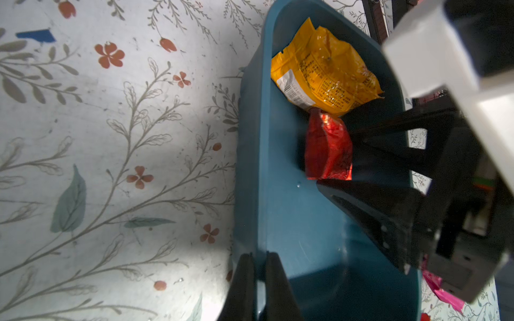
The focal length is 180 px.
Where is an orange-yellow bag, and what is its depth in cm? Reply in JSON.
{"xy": [322, 76], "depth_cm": 15.2}
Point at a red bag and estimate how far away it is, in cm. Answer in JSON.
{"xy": [329, 147], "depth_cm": 14.9}
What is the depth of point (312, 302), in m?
0.16
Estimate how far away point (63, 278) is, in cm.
9.8
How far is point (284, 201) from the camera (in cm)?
16.7
